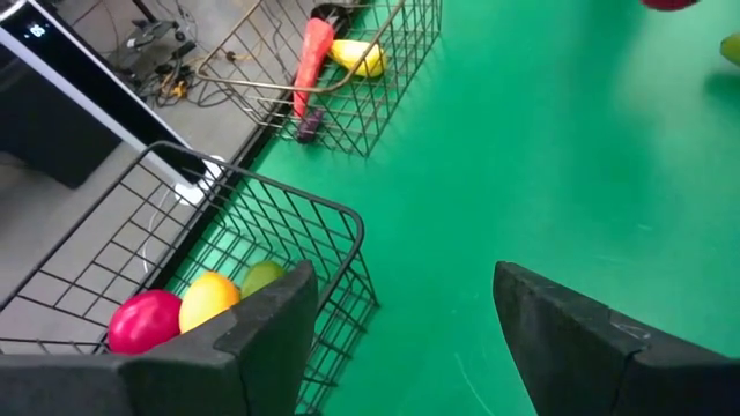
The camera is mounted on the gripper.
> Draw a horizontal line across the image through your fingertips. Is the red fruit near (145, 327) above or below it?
below
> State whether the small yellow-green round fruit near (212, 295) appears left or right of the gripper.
left
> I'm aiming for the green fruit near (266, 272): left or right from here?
left
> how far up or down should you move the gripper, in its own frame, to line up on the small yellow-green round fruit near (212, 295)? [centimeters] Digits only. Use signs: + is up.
-13.3
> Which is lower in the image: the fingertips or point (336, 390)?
point (336, 390)
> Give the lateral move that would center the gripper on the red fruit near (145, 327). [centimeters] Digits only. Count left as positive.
+22.1
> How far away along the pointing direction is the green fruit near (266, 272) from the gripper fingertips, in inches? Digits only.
8.5
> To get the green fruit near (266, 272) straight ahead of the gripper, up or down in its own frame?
down
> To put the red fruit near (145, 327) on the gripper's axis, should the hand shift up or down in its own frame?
down
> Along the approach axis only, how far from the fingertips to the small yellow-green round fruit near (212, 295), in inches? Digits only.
7.8
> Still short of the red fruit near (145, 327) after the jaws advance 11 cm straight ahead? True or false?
true
